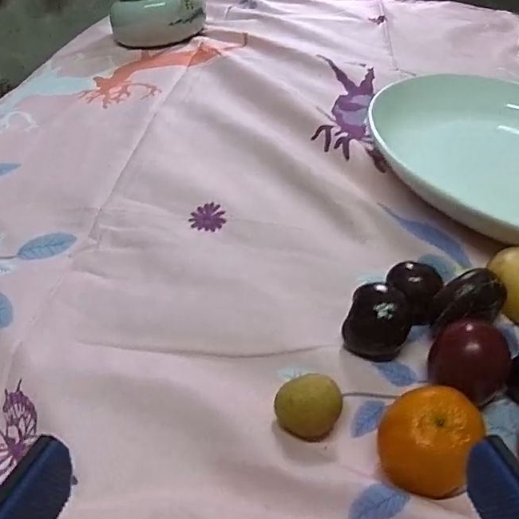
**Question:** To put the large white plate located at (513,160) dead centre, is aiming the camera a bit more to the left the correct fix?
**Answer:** no

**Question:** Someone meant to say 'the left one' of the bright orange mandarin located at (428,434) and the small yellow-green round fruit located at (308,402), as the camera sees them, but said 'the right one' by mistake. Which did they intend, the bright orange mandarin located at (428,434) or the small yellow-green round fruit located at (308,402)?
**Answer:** the small yellow-green round fruit

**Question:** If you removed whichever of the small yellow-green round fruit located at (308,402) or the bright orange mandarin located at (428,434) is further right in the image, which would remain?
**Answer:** the small yellow-green round fruit

